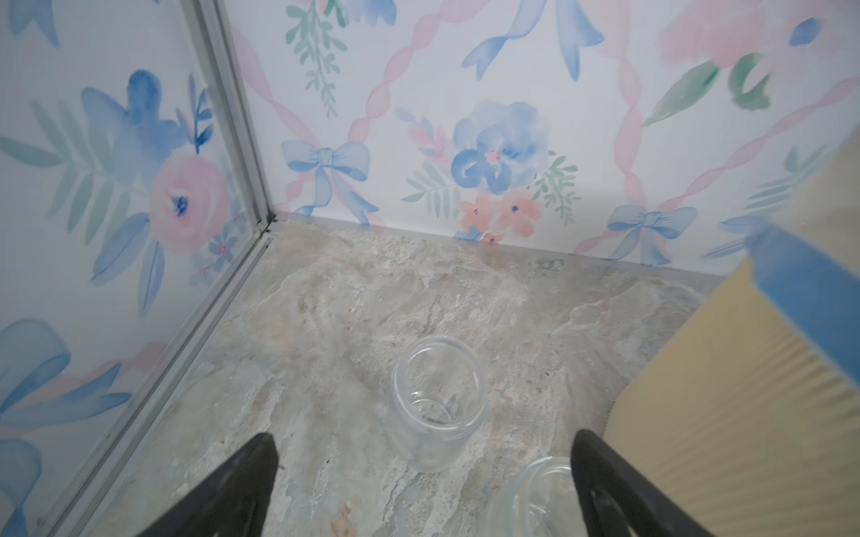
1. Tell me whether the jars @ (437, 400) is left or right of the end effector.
Right
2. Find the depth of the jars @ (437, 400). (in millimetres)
332 millimeters
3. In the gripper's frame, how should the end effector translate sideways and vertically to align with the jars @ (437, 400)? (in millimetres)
15 millimeters to the right, 179 millimeters down
